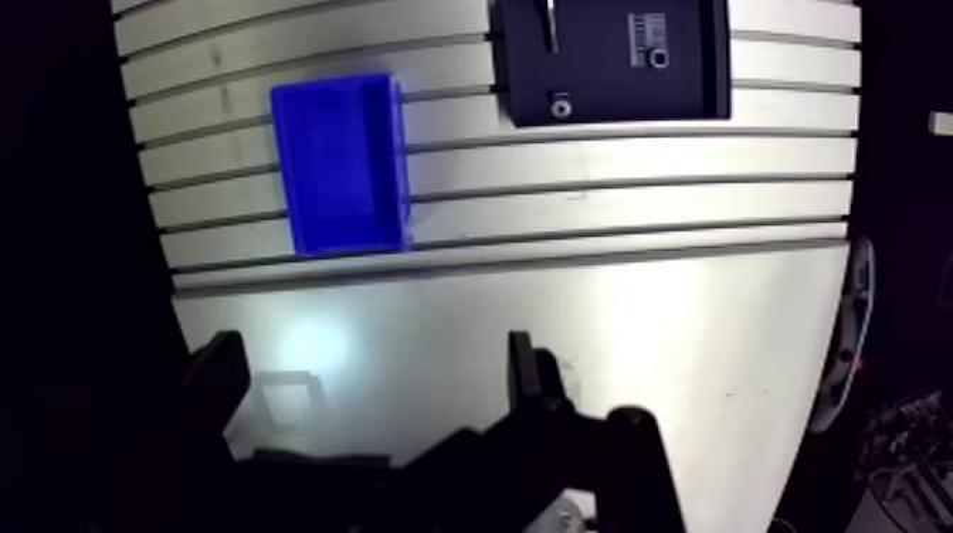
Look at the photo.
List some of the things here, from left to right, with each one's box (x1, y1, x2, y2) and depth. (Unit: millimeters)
- blue plastic bin: [271, 74, 410, 255], 502 mm
- black tray: [495, 0, 730, 126], 458 mm
- metal nut: [550, 98, 573, 119], 479 mm
- metal nut: [648, 48, 669, 69], 452 mm

